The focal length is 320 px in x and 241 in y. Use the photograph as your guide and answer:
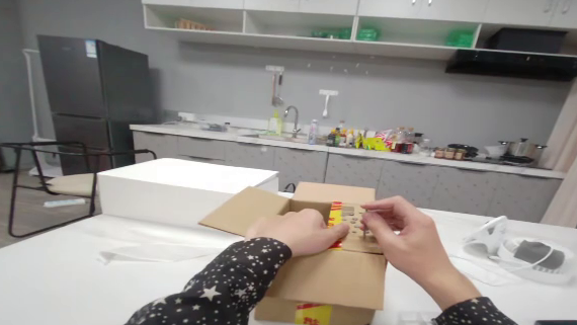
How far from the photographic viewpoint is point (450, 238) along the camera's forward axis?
2.459 ft

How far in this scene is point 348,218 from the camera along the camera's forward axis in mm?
464

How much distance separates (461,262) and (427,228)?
0.426 m

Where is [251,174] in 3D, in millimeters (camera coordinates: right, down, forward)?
(-91, 41, 824)

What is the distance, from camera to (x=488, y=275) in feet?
1.812

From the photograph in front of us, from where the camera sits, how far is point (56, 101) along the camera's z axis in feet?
9.751

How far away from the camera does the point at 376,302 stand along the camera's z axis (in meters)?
0.298

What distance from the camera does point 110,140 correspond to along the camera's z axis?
3.109 metres

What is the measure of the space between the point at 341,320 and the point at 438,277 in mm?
175

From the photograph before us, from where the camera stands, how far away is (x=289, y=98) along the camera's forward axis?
9.870 ft

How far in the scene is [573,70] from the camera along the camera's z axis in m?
2.107

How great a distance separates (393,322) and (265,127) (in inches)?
110.73

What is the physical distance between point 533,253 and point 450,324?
43.4cm

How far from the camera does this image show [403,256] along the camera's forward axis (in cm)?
30.5

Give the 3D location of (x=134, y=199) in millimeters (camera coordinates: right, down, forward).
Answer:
(-348, 118, 780)

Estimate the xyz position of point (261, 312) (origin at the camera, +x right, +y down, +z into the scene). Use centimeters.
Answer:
(-3.6, 26.2, 39.6)
